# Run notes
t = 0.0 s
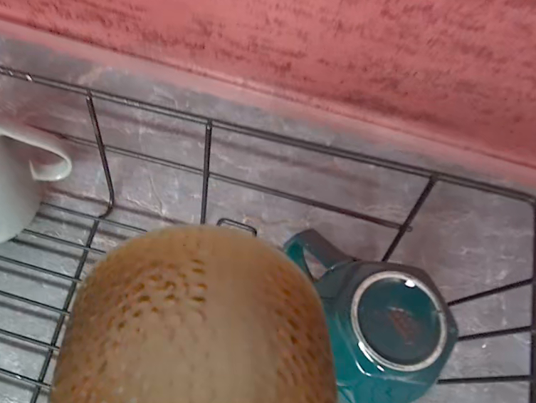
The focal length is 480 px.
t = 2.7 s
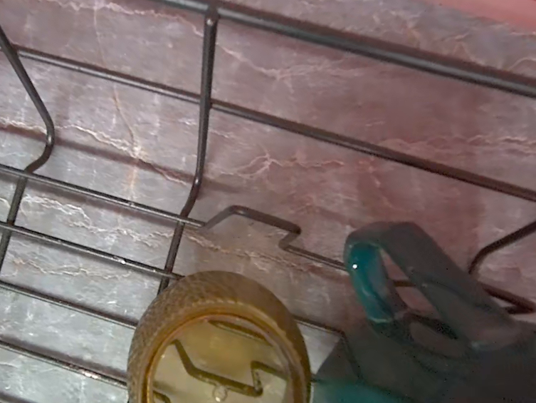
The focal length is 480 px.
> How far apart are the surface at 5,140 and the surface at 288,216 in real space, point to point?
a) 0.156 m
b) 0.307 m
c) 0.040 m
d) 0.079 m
a
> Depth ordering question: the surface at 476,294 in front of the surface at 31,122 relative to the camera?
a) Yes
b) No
a
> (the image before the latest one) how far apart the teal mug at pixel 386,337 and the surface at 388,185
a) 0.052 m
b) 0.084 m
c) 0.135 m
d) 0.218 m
d
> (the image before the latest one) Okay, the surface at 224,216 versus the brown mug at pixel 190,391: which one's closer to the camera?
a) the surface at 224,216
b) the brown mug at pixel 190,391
b
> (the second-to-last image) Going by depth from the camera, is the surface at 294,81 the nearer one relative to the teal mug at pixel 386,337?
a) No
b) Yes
a
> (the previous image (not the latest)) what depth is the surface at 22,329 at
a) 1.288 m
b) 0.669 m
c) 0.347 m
c
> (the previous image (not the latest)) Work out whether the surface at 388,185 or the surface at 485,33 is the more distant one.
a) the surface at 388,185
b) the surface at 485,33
a
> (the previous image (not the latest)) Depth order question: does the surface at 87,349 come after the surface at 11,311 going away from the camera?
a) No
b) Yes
a
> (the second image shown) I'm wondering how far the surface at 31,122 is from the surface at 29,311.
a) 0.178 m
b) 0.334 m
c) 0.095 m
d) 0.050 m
c
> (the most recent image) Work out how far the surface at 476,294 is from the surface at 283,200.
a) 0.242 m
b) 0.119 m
b
